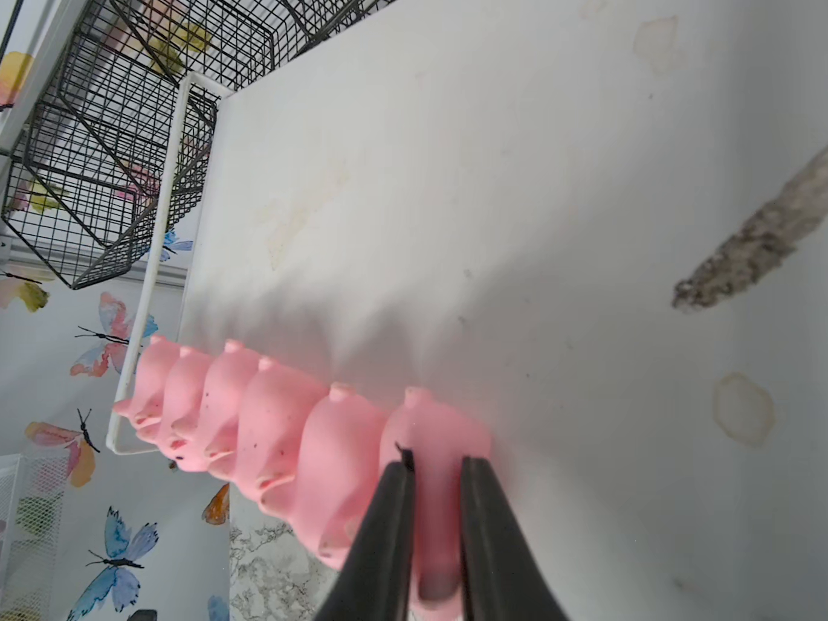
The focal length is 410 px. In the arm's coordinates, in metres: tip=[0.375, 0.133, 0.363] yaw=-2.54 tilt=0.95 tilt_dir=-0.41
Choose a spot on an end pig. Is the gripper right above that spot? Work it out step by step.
End pig: pixel (433, 435)
Spot straight below the gripper: (429, 487)
Error right in the picture: about 0.002 m
Error up in the picture: about 0.011 m
Picture right, in the arm's axes = (cos(yaw), sin(yaw)) = (cos(-2.54), sin(-2.54)) = (-0.824, -0.566)
Picture up, in the arm's axes = (-sin(yaw), cos(yaw)) = (0.566, -0.824)
Move = error right * picture right + error up * picture up = 0.002 * (-0.824, -0.566) + 0.011 * (0.566, -0.824) = (0.005, -0.010) m
Target = tip + move = (0.375, 0.133) + (0.005, -0.010) = (0.380, 0.123) m
Distance to move = sqrt(0.005^2 + (-0.010)^2) = 0.011 m
Lined up (within 0.02 m)? 0.011 < 0.02, so yes
